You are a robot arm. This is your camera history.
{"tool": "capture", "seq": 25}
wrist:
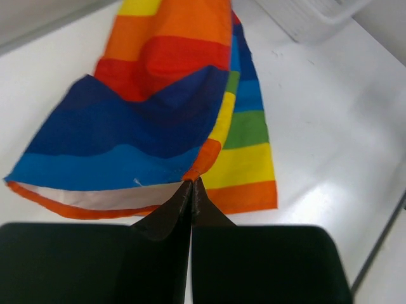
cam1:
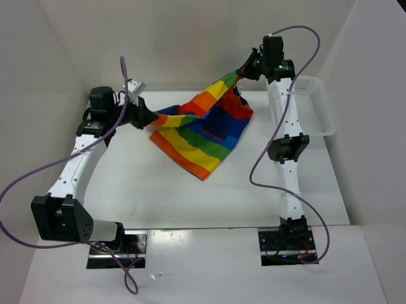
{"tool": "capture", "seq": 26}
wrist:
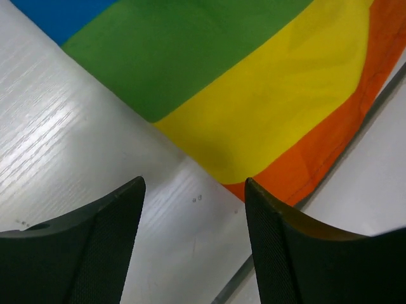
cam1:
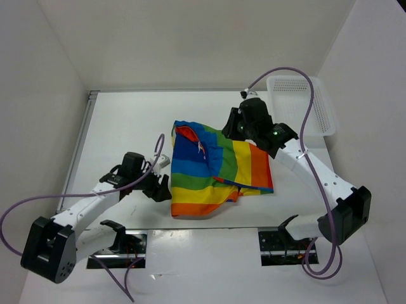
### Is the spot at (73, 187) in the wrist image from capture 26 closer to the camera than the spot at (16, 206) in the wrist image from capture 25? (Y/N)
Y

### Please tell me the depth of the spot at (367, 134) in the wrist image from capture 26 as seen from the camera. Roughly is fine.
26 centimetres

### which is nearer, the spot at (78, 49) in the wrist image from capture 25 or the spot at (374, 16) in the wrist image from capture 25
The spot at (78, 49) in the wrist image from capture 25

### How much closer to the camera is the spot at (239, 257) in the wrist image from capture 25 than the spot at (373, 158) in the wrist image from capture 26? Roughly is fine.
24 centimetres

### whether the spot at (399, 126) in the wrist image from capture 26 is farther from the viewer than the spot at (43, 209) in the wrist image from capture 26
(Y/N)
Y

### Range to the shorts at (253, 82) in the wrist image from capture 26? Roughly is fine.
17 centimetres

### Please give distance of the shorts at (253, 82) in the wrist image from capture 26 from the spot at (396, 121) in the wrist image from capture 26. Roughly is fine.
21 centimetres

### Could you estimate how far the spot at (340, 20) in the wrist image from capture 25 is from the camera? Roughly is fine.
50 centimetres

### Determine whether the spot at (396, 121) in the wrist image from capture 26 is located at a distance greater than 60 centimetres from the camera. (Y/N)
N

